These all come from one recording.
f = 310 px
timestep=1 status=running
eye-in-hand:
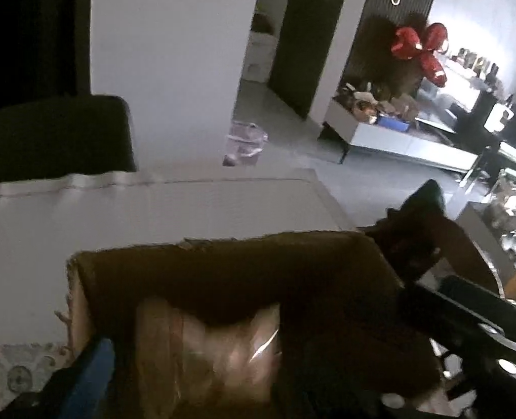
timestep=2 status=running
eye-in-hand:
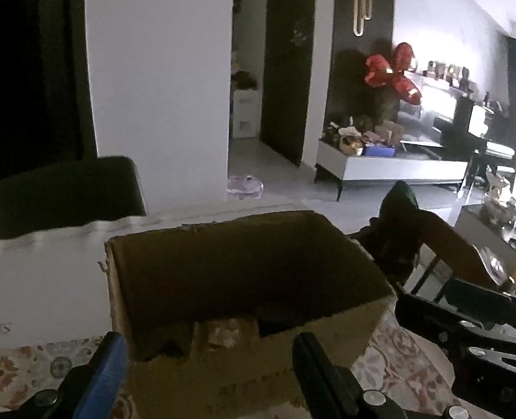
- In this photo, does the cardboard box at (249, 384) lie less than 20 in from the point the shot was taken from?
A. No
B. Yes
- B
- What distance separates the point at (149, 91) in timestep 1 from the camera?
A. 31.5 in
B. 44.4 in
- B
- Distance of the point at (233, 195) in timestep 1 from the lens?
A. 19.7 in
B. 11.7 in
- A
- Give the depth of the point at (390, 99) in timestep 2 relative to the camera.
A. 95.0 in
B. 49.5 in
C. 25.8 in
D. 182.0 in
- A
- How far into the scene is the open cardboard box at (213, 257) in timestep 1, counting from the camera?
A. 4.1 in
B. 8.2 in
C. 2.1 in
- B
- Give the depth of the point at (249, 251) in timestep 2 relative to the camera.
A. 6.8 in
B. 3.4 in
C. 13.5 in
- C
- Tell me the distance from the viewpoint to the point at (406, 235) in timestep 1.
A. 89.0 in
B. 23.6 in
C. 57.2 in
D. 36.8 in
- B
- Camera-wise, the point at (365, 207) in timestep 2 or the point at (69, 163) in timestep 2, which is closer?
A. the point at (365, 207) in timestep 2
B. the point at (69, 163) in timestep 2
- B
